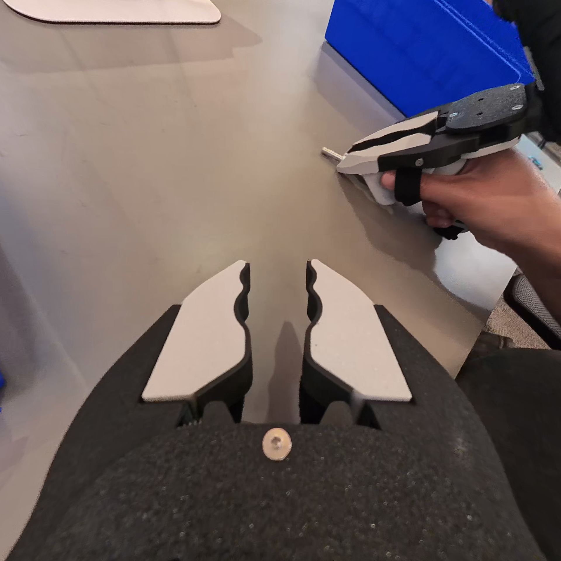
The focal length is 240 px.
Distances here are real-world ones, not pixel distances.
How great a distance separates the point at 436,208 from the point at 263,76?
0.262 m

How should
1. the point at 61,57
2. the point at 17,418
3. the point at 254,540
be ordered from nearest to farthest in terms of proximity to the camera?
the point at 254,540
the point at 17,418
the point at 61,57

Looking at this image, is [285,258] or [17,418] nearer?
[17,418]

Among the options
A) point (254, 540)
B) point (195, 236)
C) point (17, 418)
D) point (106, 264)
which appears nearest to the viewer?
point (254, 540)

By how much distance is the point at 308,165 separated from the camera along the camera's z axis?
25.5 cm

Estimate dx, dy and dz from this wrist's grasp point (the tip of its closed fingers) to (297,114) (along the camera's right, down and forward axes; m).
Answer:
(0.021, -0.191, 0.142)

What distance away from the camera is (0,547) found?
10.0 cm

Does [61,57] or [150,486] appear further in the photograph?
[61,57]

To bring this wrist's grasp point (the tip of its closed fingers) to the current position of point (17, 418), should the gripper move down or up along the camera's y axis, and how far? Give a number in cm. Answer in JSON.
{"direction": "down", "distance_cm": 7.8}

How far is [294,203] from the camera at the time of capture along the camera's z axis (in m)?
0.228

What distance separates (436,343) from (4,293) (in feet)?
1.023

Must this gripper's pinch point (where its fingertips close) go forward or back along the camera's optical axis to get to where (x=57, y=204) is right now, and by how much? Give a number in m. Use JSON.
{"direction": "forward", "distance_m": 0.019}

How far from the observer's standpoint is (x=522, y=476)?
0.148 meters

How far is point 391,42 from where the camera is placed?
323mm

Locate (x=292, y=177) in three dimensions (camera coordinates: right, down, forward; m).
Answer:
(0.012, -0.106, 0.241)

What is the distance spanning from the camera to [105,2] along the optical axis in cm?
25.5

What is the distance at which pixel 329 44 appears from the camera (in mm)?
386

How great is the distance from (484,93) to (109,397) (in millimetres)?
314

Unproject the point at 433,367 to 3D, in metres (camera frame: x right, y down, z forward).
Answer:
(0.045, 0.025, 0.069)

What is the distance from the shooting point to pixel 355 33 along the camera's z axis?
0.348 meters

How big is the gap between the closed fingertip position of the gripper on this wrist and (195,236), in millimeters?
81

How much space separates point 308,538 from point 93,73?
0.342 meters

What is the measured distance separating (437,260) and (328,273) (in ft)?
0.683

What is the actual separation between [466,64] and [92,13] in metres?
0.420

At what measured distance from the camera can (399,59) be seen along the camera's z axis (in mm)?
328

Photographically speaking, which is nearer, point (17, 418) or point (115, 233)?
point (17, 418)

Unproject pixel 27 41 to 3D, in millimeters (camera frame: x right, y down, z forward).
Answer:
(-224, -211, 208)
